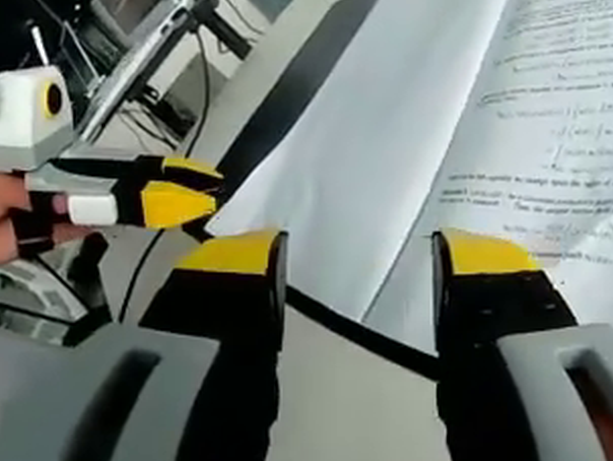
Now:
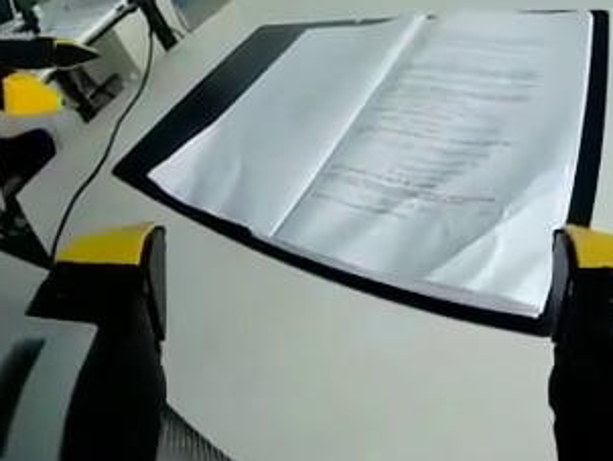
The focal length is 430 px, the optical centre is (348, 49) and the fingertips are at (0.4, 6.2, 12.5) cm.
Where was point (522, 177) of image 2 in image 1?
out of view
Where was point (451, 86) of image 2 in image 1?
out of view
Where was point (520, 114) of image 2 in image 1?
out of view
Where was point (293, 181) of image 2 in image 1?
[392, 213]
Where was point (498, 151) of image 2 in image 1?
out of view
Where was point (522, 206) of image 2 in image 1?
out of view
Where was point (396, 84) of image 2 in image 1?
[524, 14]
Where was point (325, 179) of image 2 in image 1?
[442, 205]
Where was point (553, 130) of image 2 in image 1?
out of view
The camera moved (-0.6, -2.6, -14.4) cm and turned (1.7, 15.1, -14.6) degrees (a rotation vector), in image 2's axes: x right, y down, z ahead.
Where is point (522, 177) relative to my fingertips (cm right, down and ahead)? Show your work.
In image 1: out of view, so can't triangulate
Depth by eye ≈ 24.5 cm
Right of the camera ≈ 10.9 cm
Down from the camera ≈ 8.0 cm
From the fingertips = (right, down, depth) − fingertips = (10.9, 8.0, 24.5) − (0.4, 6.2, 12.5) = (10.5, 1.8, 12.0) cm
Is that point where the fingertips would close? no
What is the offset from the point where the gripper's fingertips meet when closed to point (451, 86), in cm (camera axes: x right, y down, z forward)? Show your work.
In image 1: out of view, so can't triangulate
Depth by eye ≈ 35.4 cm
Right of the camera ≈ 8.7 cm
Down from the camera ≈ 3.1 cm
From the fingertips = (right, down, depth) − fingertips = (8.7, 3.1, 35.4) − (0.4, 6.2, 12.5) = (8.3, -3.1, 22.9) cm
Is that point where the fingertips would close? no
